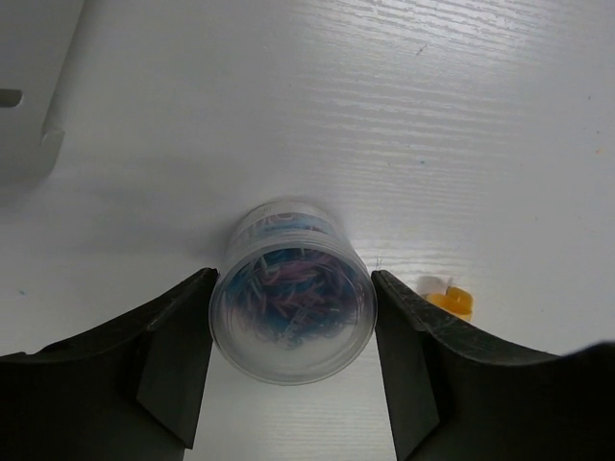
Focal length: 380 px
the surface at x=42, y=50-to-surface at x=353, y=49 depth gap	42 millimeters
the surface at x=182, y=71-to-surface at x=365, y=201 depth gap	27 millimeters
the surface at x=227, y=187 distance to camera	168 millimeters
depth reading for the surface at x=150, y=242	172 millimeters
the surface at x=419, y=48 observed depth	159 millimeters
Euclidean the surface at x=353, y=49–the surface at x=365, y=201	66 millimeters
Euclidean the surface at x=419, y=48–the surface at x=150, y=242	146 millimeters
